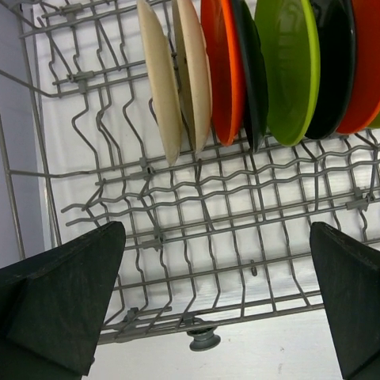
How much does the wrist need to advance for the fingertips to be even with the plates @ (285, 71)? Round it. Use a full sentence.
Depth-wise, along the approach, the plates @ (285, 71) lie in front of the fingers by 17 cm.
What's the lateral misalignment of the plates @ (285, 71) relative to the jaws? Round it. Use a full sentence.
The sideways correction needed to align the end effector with the plates @ (285, 71) is 6 cm right.
